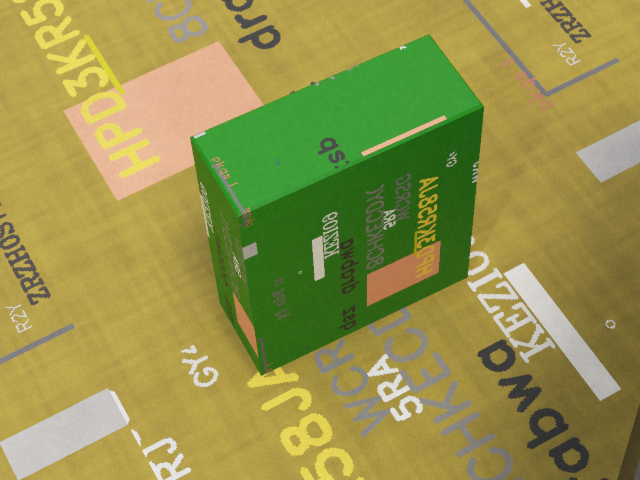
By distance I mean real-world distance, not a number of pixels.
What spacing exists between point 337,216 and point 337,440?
0.255 feet

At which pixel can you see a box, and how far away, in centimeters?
(341,200), 39.7 centimeters

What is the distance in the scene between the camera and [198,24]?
53.4 centimetres

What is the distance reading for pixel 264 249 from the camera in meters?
0.397

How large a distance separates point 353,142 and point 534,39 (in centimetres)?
15.8

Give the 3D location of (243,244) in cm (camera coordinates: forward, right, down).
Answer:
(39.0, -2.1, 0.1)

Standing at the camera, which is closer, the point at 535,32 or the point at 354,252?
the point at 354,252

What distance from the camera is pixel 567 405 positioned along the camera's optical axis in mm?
445

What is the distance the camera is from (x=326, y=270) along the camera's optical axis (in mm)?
423

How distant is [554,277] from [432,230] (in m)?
0.057

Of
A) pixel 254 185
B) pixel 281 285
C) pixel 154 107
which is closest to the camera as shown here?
pixel 254 185

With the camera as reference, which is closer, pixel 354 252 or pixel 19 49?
pixel 354 252

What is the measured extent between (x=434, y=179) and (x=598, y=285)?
0.281 ft

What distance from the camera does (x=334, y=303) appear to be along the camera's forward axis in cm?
44.0

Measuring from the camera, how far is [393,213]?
16.39 inches

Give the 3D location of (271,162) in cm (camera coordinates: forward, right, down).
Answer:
(38.7, -1.3, -2.1)

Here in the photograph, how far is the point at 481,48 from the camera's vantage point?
0.523 meters

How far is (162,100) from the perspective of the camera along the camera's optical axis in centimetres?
51.6
